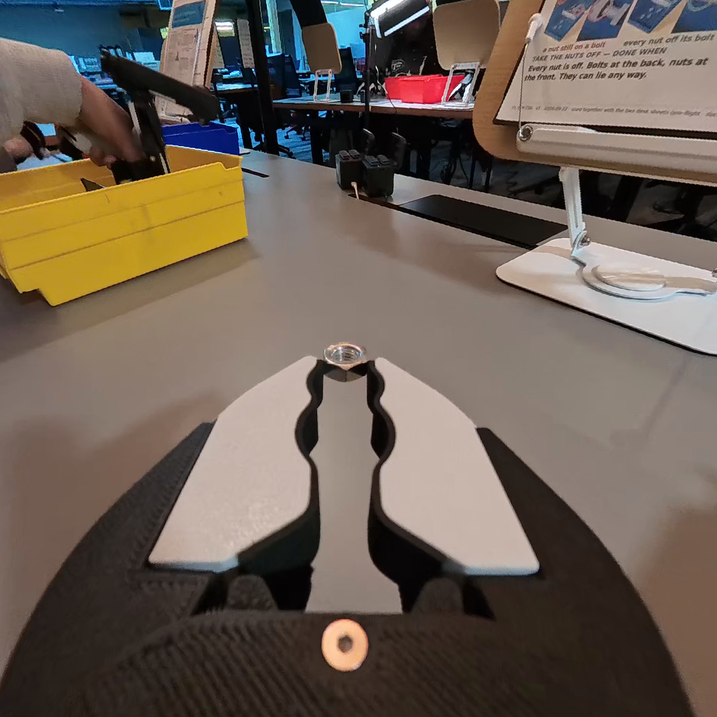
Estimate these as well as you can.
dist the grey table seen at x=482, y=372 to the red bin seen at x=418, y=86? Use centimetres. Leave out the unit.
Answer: 231.1
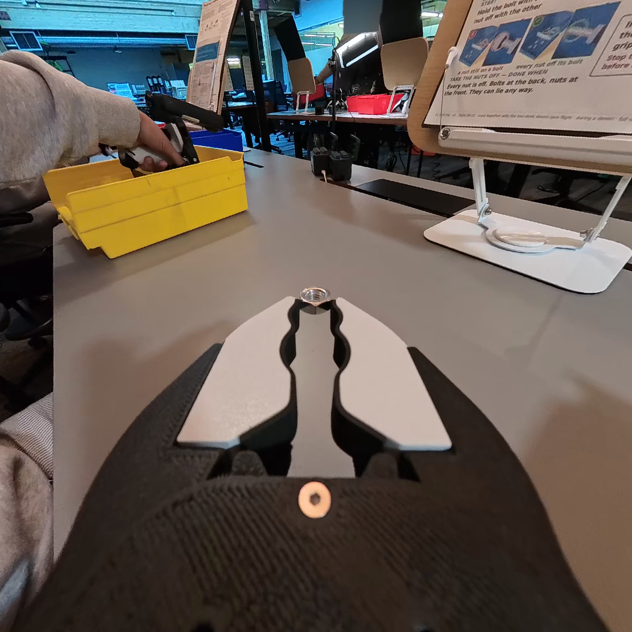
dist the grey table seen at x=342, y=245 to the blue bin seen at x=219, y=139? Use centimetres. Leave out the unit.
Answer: 72.3
